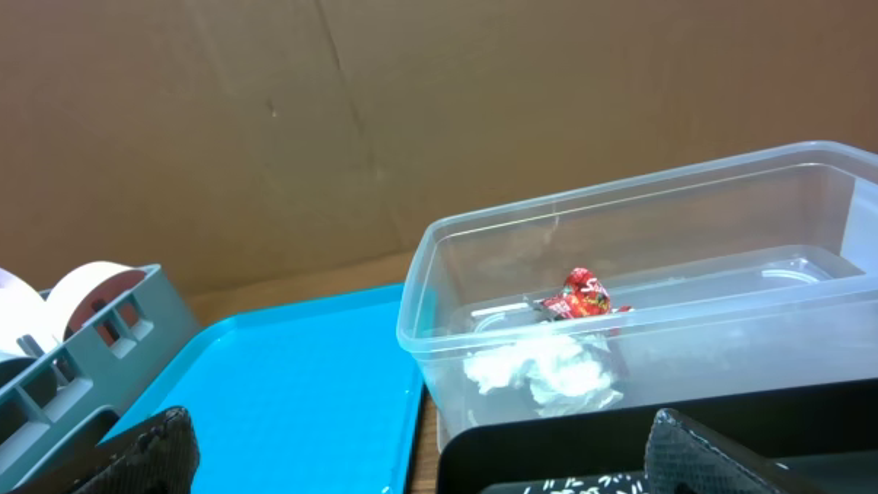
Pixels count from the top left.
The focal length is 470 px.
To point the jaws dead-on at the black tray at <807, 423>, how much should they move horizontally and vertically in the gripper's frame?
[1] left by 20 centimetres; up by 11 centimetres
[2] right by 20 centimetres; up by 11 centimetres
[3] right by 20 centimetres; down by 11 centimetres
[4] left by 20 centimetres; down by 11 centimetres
3
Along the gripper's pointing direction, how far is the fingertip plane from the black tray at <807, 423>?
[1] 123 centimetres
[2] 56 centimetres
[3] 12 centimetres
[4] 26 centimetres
3
